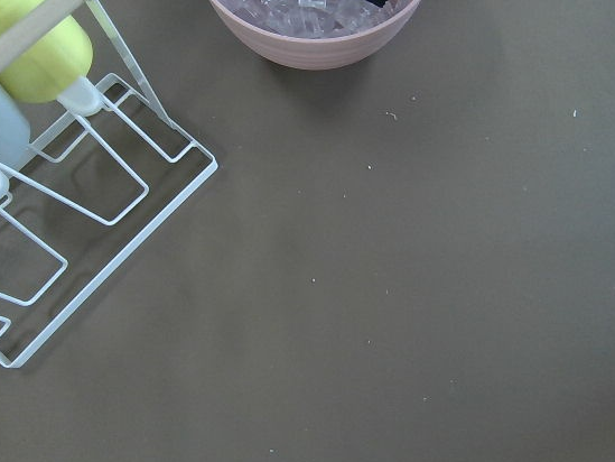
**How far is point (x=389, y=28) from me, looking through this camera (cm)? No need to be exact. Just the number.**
39

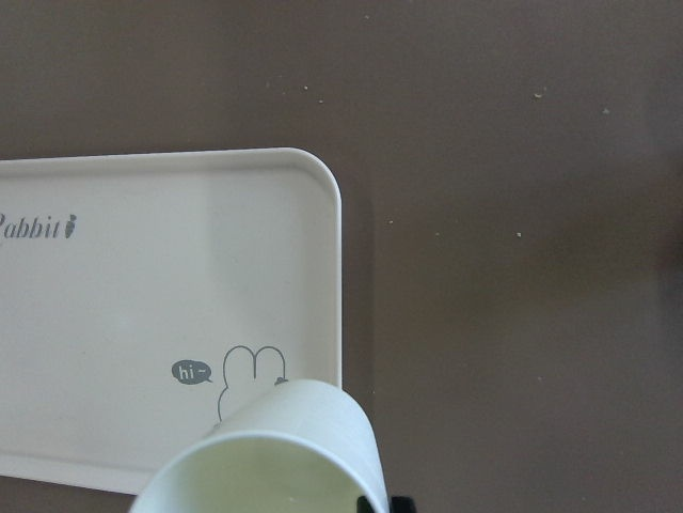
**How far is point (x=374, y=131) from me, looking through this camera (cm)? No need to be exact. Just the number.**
29

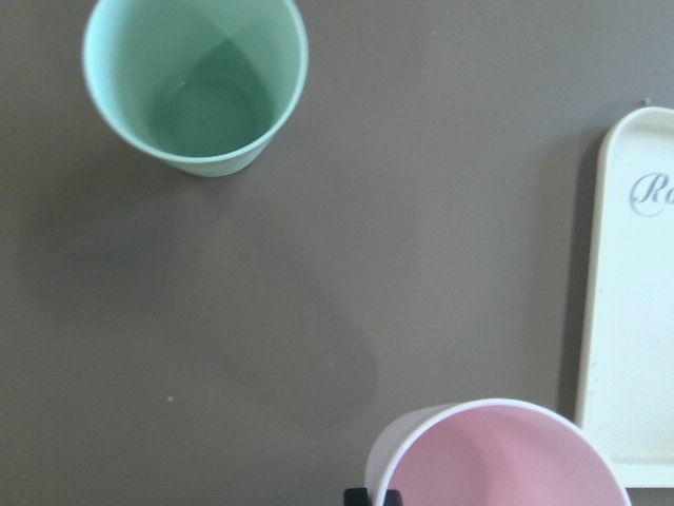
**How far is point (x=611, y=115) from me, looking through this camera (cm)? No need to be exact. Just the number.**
30

